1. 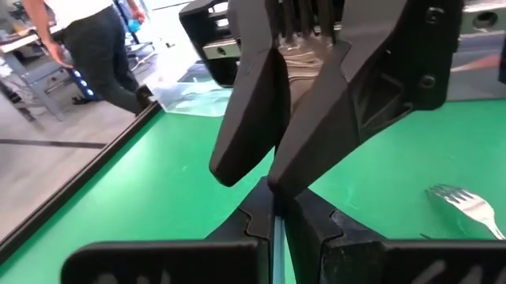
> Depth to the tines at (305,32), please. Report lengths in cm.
12.1 cm.
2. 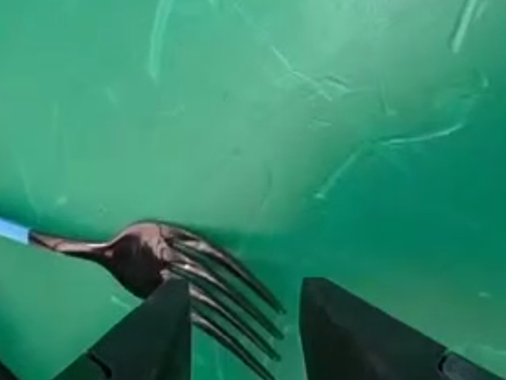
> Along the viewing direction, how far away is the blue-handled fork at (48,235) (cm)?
16.1 cm.
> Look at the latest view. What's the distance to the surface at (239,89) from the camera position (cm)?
13.4 cm.
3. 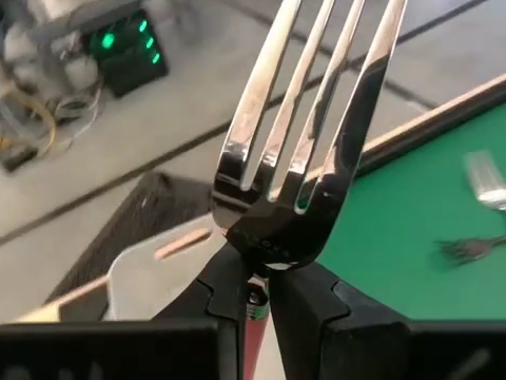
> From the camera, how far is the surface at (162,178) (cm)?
86.9 cm.
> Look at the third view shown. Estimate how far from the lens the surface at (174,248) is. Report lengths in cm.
32.7 cm.
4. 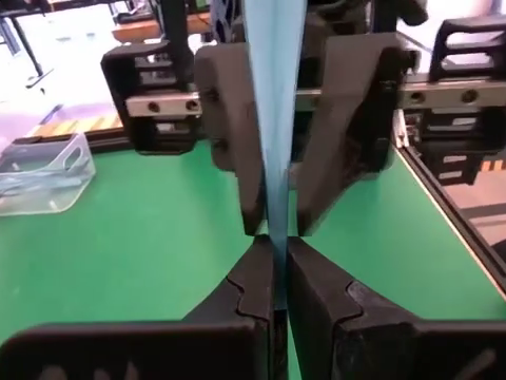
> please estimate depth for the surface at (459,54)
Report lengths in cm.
14.7 cm.
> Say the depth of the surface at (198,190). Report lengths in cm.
52.8 cm.
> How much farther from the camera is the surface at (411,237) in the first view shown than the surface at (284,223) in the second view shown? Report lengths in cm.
12.3 cm.
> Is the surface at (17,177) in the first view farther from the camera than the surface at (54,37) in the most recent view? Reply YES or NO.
NO.
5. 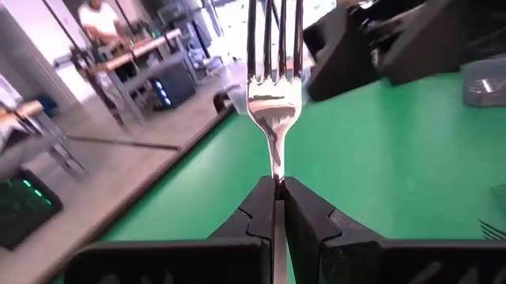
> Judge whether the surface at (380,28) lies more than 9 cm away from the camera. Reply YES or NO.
YES.
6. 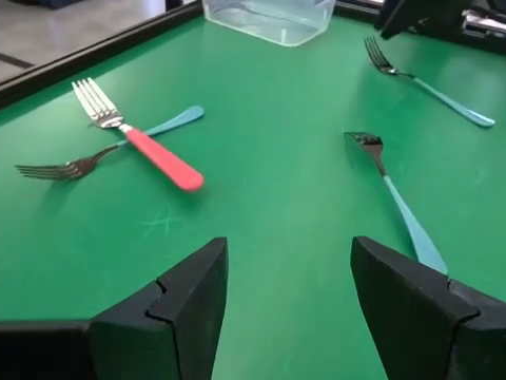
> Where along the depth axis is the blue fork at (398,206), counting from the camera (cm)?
27.3 cm.
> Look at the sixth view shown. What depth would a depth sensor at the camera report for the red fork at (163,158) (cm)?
28.2 cm.
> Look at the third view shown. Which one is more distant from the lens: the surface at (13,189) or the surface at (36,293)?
The surface at (13,189).
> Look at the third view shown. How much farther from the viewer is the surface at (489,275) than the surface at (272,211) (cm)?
23.9 cm.
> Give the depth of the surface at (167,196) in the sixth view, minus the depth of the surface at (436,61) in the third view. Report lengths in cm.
-170.1 cm.
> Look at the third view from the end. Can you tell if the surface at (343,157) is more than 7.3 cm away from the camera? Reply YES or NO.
YES.
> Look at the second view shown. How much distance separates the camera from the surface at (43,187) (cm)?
16.3 cm.
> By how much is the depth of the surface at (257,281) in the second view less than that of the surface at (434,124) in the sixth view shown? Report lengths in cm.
23.0 cm.
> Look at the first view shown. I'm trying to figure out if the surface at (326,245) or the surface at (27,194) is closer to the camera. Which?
The surface at (326,245).
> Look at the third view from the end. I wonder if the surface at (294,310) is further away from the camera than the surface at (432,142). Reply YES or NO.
NO.
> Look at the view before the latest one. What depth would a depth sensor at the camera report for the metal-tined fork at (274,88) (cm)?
10.3 cm.
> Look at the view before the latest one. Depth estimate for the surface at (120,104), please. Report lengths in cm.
341.6 cm.
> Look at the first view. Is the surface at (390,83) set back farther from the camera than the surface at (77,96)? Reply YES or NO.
NO.
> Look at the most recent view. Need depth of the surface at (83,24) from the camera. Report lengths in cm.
258.2 cm.
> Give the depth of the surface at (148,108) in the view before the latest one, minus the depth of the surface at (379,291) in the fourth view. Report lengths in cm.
339.3 cm.
